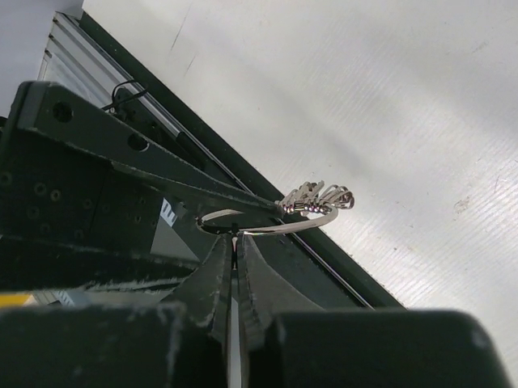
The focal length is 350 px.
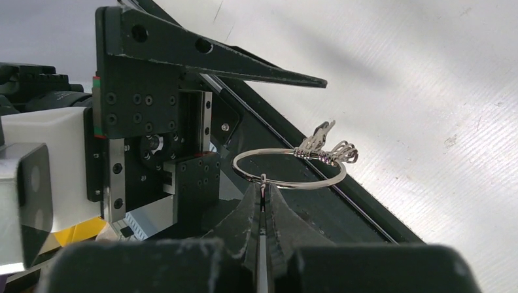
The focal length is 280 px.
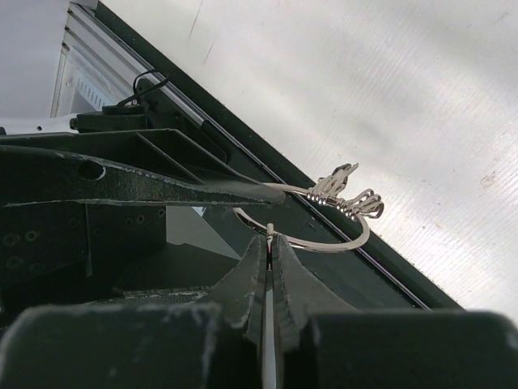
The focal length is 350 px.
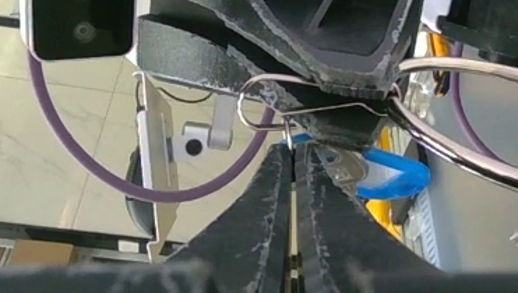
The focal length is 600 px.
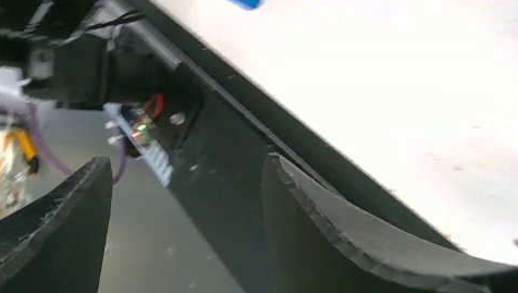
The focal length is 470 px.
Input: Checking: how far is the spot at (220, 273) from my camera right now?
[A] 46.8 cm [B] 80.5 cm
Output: [A]
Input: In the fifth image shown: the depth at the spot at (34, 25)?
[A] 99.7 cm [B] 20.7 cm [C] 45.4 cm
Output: [B]
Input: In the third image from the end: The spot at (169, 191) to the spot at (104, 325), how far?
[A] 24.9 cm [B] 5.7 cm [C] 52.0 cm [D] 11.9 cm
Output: [D]
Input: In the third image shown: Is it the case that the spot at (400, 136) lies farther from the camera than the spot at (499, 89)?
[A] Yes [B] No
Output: [A]
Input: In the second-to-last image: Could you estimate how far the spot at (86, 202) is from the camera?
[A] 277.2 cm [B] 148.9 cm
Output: [A]
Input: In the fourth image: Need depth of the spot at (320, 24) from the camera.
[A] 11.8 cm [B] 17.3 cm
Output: [B]
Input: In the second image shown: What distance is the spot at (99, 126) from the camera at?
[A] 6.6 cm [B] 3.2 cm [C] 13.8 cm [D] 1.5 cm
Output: [C]
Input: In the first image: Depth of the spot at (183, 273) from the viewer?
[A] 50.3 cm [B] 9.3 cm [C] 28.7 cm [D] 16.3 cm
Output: [D]
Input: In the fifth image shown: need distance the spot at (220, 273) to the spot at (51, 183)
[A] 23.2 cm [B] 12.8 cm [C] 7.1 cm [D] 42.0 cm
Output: [D]
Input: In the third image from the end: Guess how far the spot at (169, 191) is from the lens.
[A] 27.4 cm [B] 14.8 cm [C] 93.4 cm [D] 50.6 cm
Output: [B]
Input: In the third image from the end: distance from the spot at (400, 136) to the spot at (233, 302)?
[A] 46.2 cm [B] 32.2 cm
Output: [B]
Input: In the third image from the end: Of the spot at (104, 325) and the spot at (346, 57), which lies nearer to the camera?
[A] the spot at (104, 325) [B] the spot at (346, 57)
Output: [A]
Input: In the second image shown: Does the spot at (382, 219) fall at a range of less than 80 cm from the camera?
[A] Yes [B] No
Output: [A]
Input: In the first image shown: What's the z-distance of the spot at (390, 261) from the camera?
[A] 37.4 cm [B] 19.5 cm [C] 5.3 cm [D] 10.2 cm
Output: [A]
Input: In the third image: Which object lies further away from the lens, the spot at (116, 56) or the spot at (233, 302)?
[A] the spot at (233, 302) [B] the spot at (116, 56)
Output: [B]
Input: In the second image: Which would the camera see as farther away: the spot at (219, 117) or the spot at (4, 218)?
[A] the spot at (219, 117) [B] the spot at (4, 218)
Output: [A]
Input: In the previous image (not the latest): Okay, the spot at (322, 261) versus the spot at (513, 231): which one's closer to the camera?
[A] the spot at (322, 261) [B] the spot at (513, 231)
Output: [A]
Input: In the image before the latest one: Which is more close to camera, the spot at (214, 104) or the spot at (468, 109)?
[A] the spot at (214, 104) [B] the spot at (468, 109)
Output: [B]
